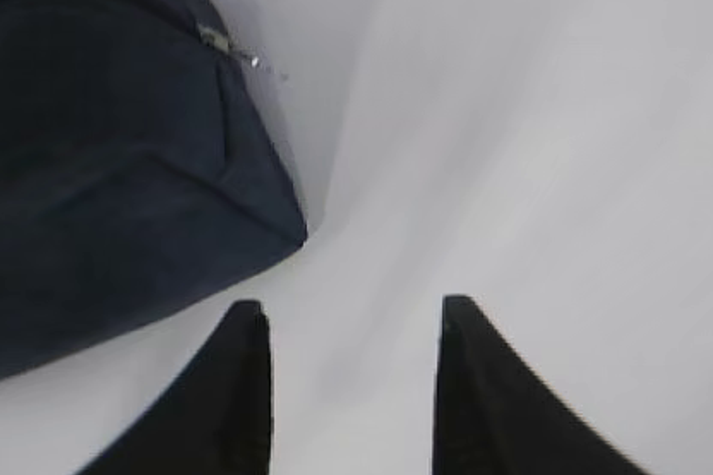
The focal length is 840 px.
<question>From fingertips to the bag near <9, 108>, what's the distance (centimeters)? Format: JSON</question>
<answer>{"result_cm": 15.1}</answer>
